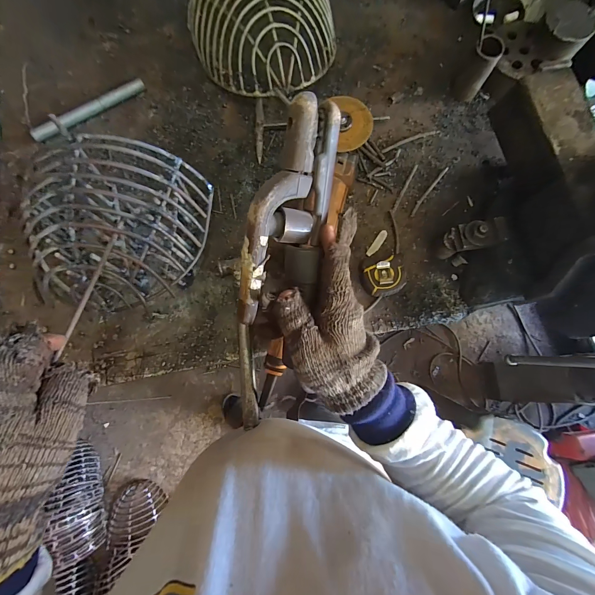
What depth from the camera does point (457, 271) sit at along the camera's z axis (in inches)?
18.16

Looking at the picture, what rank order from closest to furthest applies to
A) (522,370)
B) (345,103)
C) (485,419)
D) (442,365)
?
(345,103), (485,419), (522,370), (442,365)

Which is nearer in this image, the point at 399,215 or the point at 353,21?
the point at 399,215

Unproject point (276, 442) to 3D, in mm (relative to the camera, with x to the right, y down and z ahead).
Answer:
(-24, 164, 342)

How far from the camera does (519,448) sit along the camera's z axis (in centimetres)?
83.6

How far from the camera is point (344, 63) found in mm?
534

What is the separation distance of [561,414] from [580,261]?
4.535ft

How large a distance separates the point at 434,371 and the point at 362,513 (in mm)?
1193

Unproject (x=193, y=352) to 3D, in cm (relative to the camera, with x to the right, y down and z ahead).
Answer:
(-14.8, 7.8, 43.2)

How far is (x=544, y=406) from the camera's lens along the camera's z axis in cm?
124.6

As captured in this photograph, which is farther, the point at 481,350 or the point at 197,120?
the point at 481,350

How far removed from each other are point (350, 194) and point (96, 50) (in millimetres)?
517

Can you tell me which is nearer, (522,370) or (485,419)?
(485,419)

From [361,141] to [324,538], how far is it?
43.5 centimetres

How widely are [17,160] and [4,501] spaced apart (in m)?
0.550

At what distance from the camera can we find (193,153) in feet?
1.655

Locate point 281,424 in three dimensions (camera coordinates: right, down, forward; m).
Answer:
(-0.020, 0.163, 0.388)

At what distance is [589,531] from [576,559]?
1.333 metres

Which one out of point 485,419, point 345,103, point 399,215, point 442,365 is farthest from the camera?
point 442,365

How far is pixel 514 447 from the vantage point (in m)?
0.841

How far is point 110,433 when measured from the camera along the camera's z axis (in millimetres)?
1259

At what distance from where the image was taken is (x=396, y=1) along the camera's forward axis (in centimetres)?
56.1

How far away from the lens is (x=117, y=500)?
1.194m
